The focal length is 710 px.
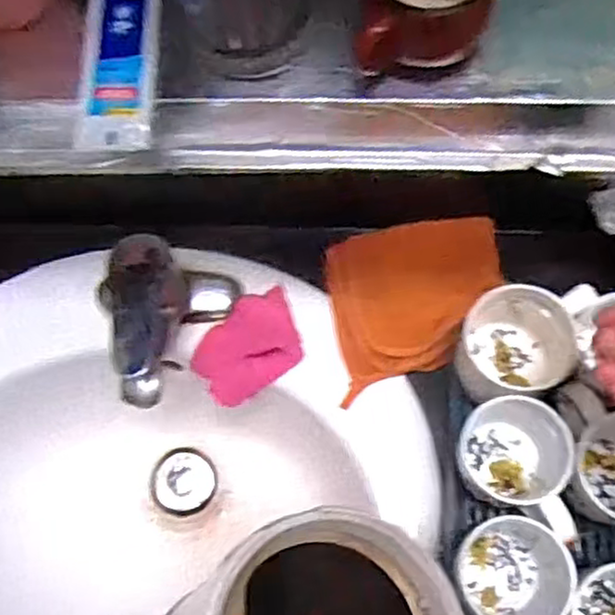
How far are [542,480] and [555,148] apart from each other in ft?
0.87

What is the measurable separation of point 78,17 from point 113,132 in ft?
0.30

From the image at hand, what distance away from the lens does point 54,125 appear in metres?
0.55

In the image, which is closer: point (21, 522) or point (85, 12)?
point (85, 12)

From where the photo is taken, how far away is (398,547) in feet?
1.14

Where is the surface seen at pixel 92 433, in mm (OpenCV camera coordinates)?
(-213, 127, 709)

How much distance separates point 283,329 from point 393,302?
9.8 centimetres

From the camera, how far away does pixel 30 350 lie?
26.98 inches

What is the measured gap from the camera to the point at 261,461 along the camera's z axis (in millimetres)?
685

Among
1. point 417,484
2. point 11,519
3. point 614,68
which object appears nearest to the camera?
point 614,68

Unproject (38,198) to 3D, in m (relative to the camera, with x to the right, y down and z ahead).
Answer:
(-0.343, -0.137, 0.940)

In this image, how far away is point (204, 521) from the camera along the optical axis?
70.7 centimetres

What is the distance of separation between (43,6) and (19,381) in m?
0.33

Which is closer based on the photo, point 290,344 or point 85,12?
point 85,12

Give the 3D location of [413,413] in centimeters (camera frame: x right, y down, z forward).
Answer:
(9.1, 9.2, 59.7)

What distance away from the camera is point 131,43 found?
1.802 ft

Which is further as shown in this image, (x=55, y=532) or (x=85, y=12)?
(x=55, y=532)

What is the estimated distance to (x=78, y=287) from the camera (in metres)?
0.72

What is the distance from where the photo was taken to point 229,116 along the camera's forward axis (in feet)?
1.89

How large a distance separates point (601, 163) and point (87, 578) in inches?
22.69

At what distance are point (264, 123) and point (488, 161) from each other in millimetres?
180

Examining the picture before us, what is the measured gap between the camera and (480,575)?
0.53 metres

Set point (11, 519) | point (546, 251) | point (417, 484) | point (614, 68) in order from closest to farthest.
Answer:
point (614, 68), point (417, 484), point (11, 519), point (546, 251)
